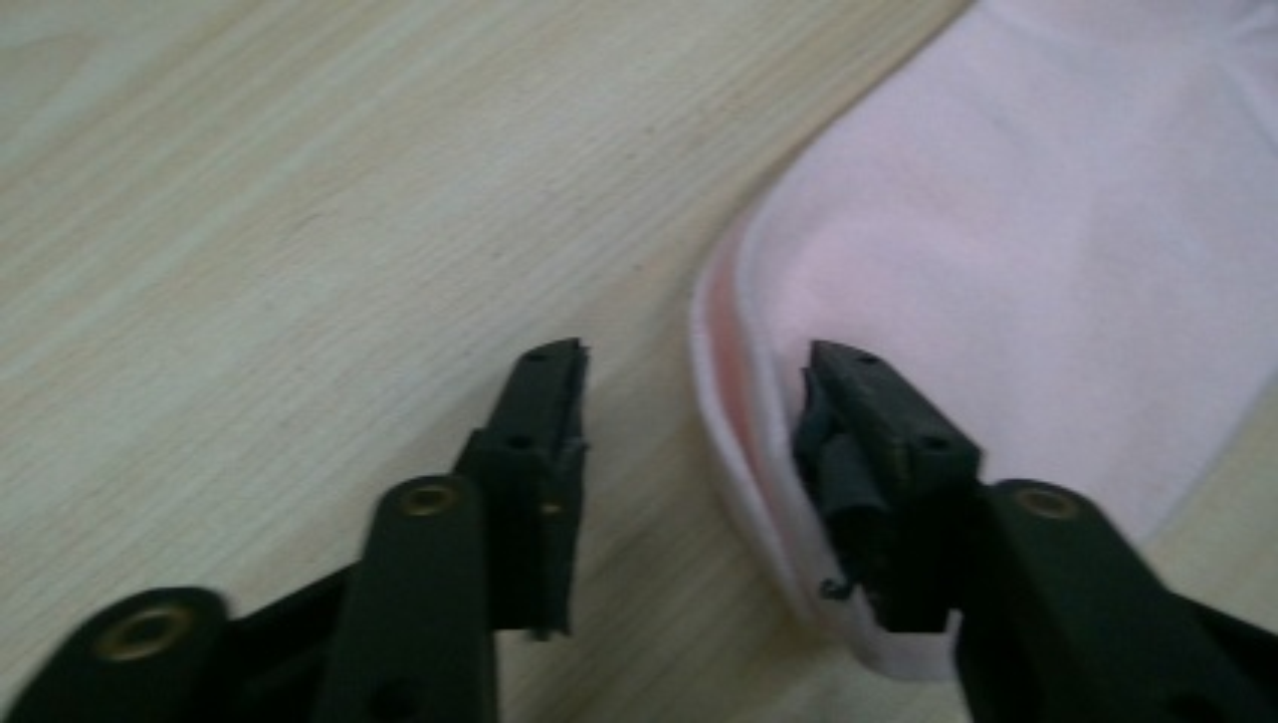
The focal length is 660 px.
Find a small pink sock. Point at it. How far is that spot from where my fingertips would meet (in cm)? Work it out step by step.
Where the fingertips would meet: at (694, 405), depth ≈ 11.4 cm
Small pink sock: at (1014, 233), depth ≈ 12.2 cm
Ahead = object depth - fingertip depth = 12.2 - 11.4 = 0.8 cm
Right of the fingertips ≈ 6.1 cm
Down from the fingertips ≈ -3.2 cm
Total distance = √(ahead² + right² + down²) = √(0.8² + 6.1² + (-3.2)²) = 6.9 cm
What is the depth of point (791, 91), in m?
0.132
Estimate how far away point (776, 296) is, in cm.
10.1
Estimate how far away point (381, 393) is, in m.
0.113
